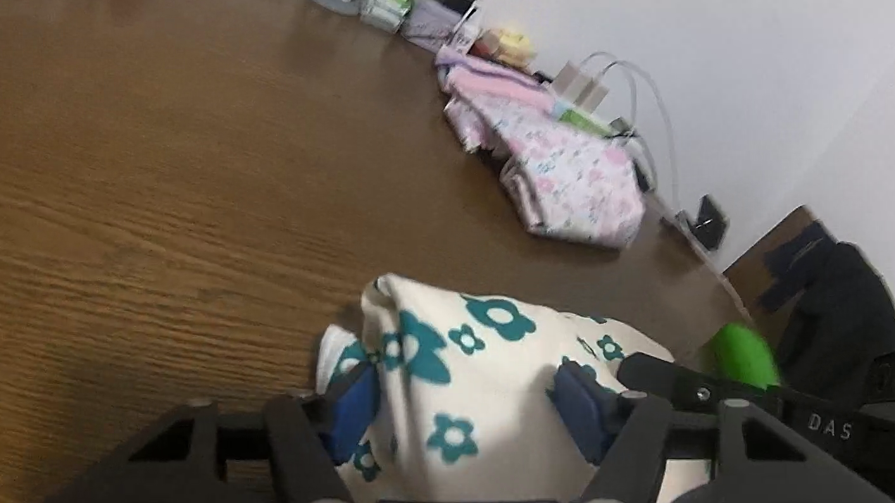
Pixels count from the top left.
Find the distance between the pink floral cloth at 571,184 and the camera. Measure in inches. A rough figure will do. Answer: 16 in.
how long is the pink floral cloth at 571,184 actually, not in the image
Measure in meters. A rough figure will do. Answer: 0.20 m.
